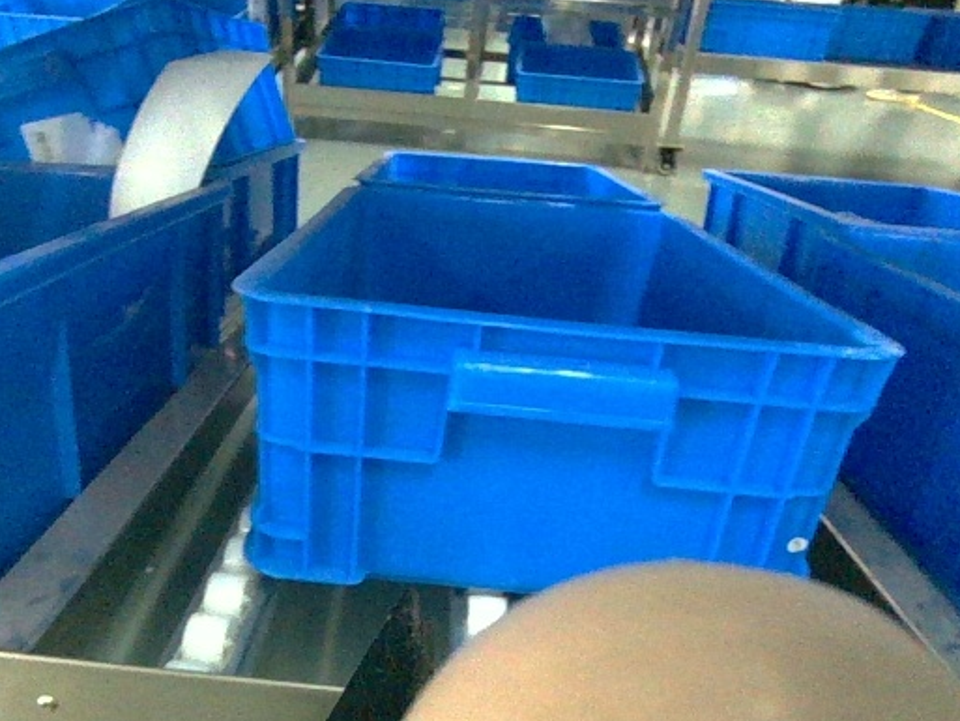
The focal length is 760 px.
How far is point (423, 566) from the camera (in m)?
0.412
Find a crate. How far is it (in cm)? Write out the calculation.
Pixel: (517, 394)
Edges: (259, 379), (869, 410)
Size in pixels = √((869 − 259)² + (410 − 379)²) = 611 px
True size ≈ 29.0 cm
Distance = focal length × true size ÷ size in pixels = 760 × 29.0 ÷ 611 = 36.1 cm
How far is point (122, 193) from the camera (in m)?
0.670
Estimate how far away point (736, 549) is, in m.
0.394
